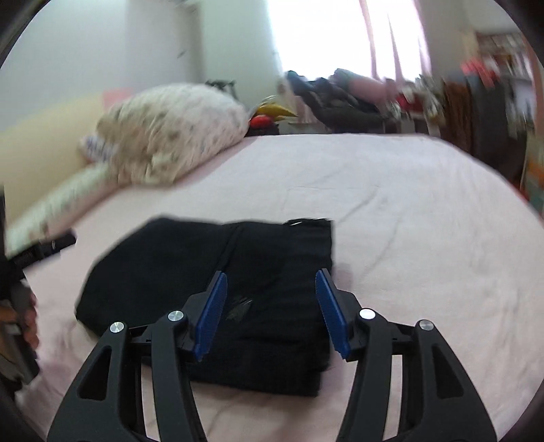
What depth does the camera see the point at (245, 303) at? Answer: approximately 18.1 cm
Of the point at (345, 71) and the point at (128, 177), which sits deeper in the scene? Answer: the point at (345, 71)
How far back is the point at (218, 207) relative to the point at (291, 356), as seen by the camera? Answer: approximately 33.9 cm
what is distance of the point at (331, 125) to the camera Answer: approximately 137.6 cm
